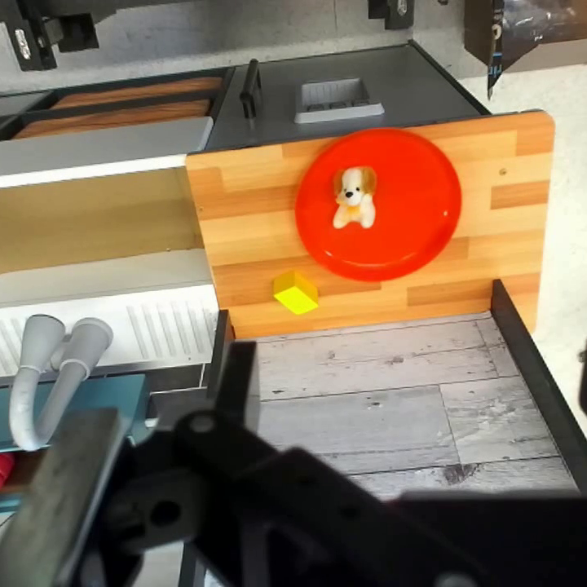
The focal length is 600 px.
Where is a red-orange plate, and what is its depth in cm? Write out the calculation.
Position in the image: (377, 253)
Edges: (296, 205), (461, 205)
Apparent size = 461 - 296 = 165 px
Actual size ≈ 17.6 cm
Distance from the camera = focal length * actual size / apparent size = 600 * 17.6 / 165 = 64.0 cm
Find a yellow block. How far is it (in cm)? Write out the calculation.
Position in the image: (293, 290)
Edges: (277, 277), (314, 308)
Apparent size = sqrt((314 - 277)^2 + (308 - 277)^2) = 48 px
Actual size ≈ 5.8 cm
Distance from the camera = focal length * actual size / apparent size = 600 * 5.8 / 48 = 72.5 cm
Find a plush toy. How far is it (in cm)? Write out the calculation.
Position in the image: (355, 184)
Edges: (354, 220), (355, 167)
Apparent size = sqrt((355 - 354)^2 + (220 - 167)^2) = 53 px
Actual size ≈ 5.5 cm
Distance from the camera = focal length * actual size / apparent size = 600 * 5.5 / 53 = 62.3 cm
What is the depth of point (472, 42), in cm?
99.9
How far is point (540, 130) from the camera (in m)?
0.613
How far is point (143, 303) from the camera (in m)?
0.773
